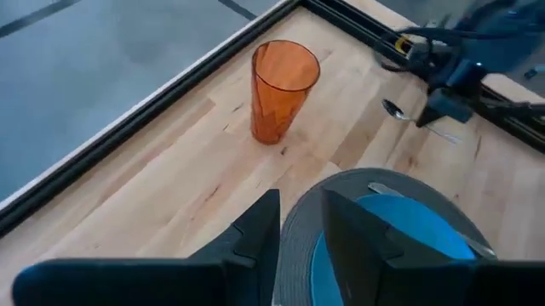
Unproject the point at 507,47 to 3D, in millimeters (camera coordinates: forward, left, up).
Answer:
(329, -281, 131)

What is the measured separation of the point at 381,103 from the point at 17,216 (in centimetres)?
63.6

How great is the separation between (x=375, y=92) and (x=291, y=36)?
0.23 metres

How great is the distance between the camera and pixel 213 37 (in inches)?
69.01

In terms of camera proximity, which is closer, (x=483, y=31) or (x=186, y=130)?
(x=483, y=31)

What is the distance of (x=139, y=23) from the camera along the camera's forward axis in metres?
1.70

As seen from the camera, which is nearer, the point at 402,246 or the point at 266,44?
the point at 402,246

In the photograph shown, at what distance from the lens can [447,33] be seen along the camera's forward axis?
391 mm

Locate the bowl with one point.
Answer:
[375,246]

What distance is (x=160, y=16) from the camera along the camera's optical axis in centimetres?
175.5

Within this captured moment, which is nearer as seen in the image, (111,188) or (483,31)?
(483,31)

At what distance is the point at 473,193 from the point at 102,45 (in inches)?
73.33

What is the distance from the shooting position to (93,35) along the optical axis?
1.59 m

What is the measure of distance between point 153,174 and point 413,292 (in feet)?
1.42

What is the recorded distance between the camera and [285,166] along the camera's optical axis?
18.54 inches

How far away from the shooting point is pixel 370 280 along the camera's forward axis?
0.07m

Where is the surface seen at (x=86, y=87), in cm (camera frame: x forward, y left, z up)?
(142.5, 98.2, 35.3)

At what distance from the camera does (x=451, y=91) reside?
385 millimetres
